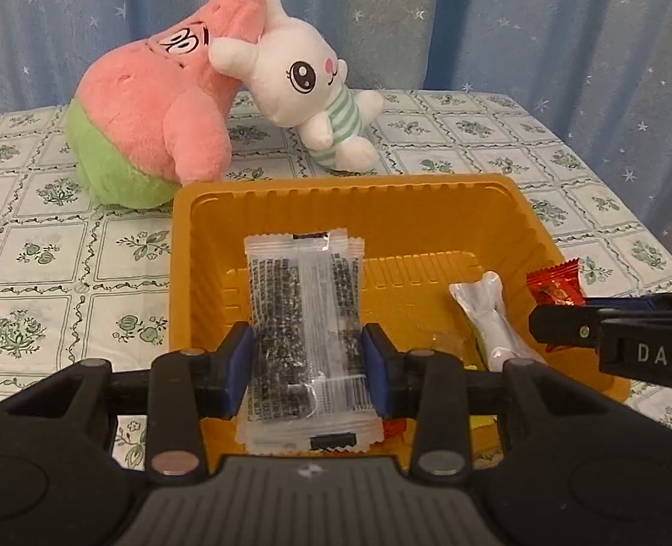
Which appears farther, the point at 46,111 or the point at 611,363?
the point at 46,111

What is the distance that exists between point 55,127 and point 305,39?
0.337 metres

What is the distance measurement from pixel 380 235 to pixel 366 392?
0.230 meters

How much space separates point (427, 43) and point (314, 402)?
586mm

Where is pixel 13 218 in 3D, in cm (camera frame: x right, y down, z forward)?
(-30.7, -4.5, 35.4)

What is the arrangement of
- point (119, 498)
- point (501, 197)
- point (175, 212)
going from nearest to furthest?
point (119, 498) < point (175, 212) < point (501, 197)

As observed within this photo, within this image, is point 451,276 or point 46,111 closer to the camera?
point 451,276

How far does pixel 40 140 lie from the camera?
1.468 ft

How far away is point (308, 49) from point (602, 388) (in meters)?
0.363

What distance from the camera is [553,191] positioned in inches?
19.25

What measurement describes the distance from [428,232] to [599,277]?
0.628 ft

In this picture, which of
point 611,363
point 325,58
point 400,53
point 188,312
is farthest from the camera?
point 400,53

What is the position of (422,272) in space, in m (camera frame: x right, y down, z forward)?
(0.071, 0.000, 0.373)

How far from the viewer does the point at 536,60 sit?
0.661m

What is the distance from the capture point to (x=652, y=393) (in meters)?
0.312

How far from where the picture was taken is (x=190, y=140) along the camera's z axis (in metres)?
0.317

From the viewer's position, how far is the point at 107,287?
324mm

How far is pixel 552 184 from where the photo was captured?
0.496 m

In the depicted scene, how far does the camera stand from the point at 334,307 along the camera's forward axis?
0.156m

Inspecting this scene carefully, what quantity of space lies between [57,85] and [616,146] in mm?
1092

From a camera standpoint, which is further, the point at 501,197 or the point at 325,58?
the point at 325,58

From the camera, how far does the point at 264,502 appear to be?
5.6 centimetres

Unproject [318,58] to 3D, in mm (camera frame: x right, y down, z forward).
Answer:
(-15, -194, 382)
